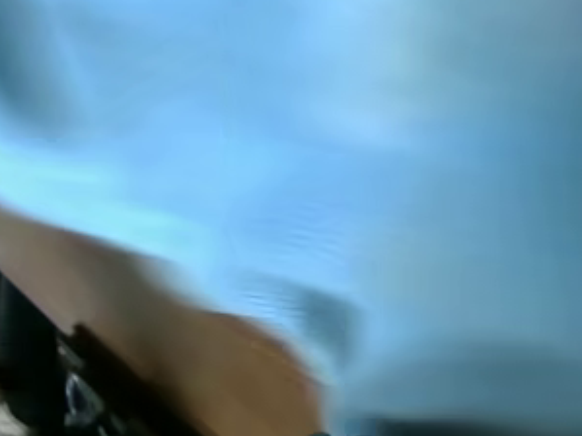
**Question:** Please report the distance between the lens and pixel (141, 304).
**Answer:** 34 cm

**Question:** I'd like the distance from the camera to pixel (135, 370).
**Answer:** 43 cm

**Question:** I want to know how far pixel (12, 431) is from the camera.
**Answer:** 170 cm

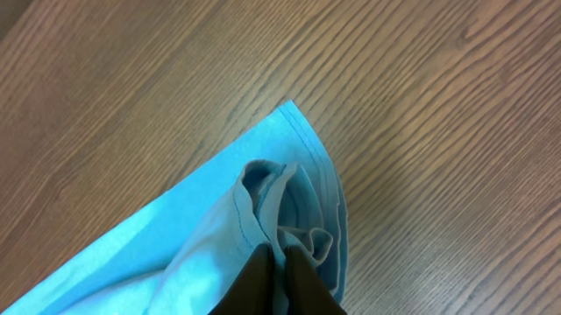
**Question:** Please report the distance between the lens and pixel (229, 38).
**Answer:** 29 cm

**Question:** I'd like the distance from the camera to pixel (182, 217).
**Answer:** 29 cm

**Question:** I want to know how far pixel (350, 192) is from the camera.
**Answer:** 28 cm

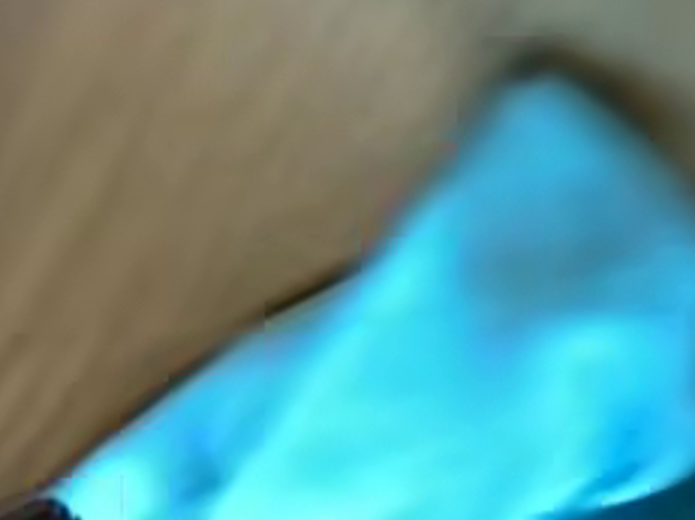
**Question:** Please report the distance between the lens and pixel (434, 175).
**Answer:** 20 cm

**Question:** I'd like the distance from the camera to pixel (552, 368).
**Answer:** 22 cm

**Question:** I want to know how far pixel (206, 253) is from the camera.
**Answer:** 23 cm

